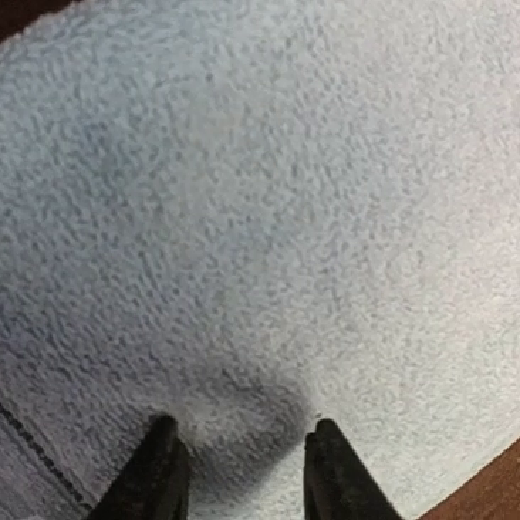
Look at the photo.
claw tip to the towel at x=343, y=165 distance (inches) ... 2.4
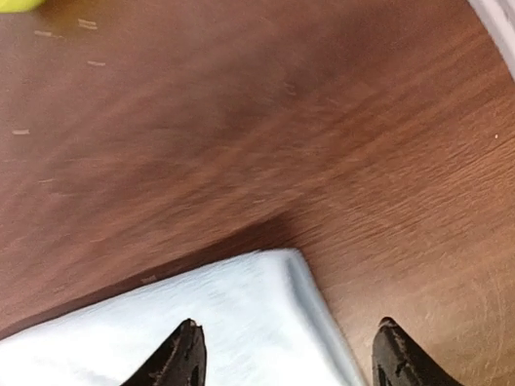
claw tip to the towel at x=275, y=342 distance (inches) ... 3.9
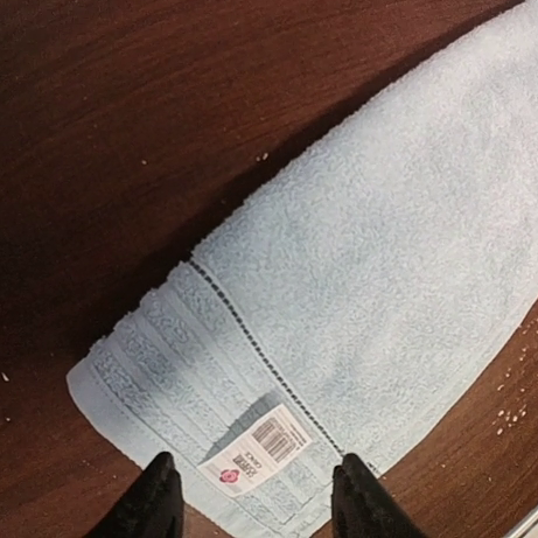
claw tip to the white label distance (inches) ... 3.1
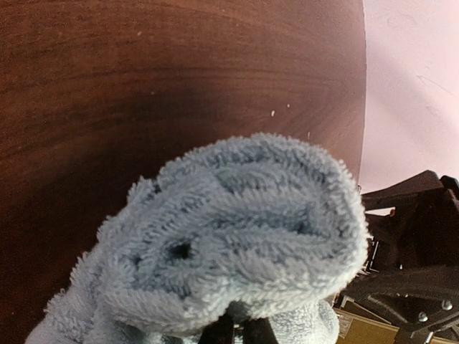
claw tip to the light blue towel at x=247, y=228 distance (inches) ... 2.1
